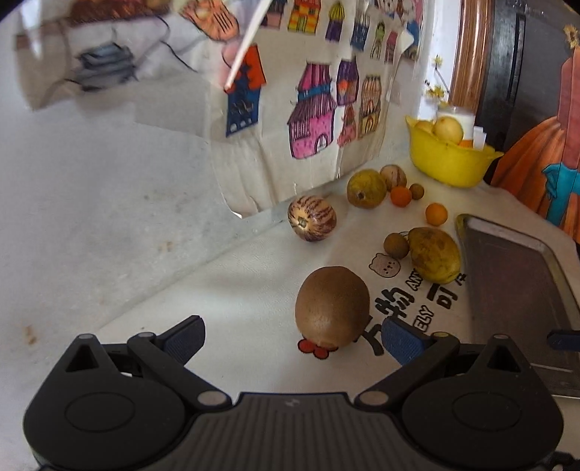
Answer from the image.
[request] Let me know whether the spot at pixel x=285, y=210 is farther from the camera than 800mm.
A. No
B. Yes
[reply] A.
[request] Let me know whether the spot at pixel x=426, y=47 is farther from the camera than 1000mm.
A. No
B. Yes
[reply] A.
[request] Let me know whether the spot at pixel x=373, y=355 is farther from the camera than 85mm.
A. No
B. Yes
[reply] B.
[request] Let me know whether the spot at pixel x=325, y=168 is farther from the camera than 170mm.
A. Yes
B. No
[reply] A.
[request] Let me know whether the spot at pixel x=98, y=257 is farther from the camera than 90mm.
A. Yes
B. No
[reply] A.
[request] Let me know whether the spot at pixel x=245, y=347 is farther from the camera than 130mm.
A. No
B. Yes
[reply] B.
